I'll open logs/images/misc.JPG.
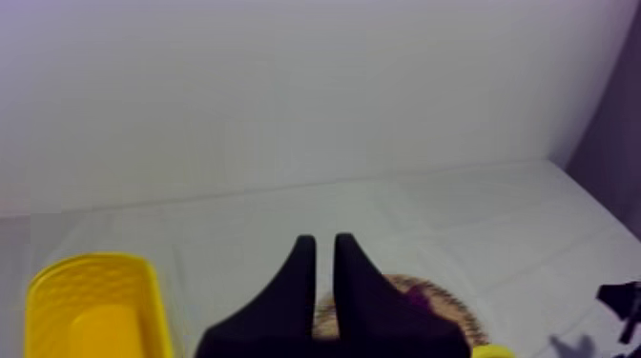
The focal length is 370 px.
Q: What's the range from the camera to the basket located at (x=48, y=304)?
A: About 0.38 m.
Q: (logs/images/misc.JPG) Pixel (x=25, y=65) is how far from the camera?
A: About 0.43 m.
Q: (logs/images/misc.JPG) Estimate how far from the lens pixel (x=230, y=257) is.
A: About 0.64 m.
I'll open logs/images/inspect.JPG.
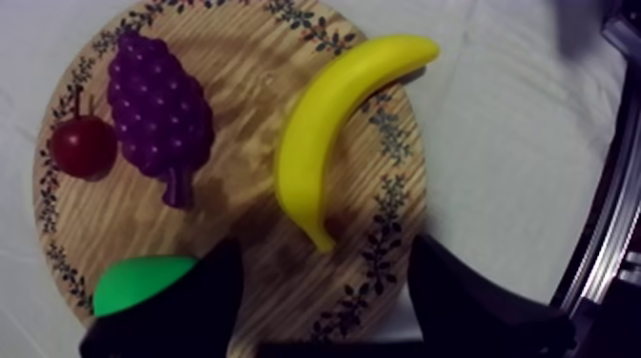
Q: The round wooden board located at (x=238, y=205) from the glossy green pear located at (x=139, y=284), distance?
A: About 0.09 m.
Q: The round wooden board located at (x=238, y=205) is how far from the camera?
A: About 0.26 m.
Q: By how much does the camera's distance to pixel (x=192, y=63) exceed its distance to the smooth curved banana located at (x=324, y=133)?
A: About 0.04 m.
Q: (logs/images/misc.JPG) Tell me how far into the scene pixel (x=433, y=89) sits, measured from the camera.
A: About 0.78 m.
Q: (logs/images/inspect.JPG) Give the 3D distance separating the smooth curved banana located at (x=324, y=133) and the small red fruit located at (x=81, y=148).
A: About 0.18 m.
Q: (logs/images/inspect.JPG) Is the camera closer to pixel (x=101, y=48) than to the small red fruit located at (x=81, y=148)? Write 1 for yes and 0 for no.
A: 0
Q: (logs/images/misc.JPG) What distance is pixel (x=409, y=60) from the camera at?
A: About 0.71 m.
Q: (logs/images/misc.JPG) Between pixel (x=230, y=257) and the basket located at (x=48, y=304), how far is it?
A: About 0.34 m.
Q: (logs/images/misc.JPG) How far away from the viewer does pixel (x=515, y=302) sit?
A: About 0.64 m.
